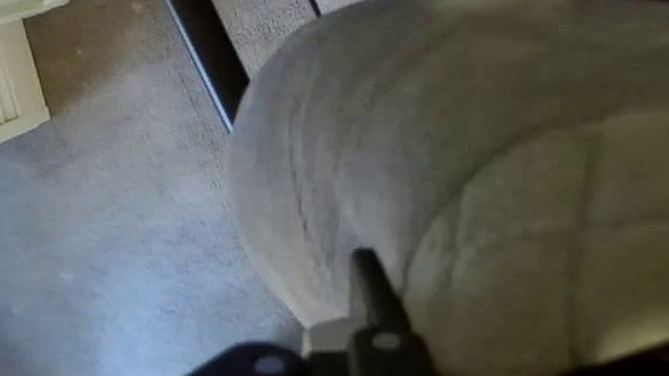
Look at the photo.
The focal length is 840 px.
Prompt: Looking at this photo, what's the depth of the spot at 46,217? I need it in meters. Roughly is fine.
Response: About 2.0 m.

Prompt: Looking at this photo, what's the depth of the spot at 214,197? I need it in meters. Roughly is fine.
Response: About 1.7 m.

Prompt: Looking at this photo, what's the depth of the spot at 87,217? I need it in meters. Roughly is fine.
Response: About 1.9 m.

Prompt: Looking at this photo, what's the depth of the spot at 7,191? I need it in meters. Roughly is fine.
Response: About 2.0 m.

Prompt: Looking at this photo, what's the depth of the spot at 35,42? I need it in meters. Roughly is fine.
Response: About 1.8 m.

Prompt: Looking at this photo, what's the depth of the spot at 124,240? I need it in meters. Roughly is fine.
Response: About 1.9 m.

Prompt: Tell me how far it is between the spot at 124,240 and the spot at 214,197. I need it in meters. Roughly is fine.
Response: approx 0.3 m

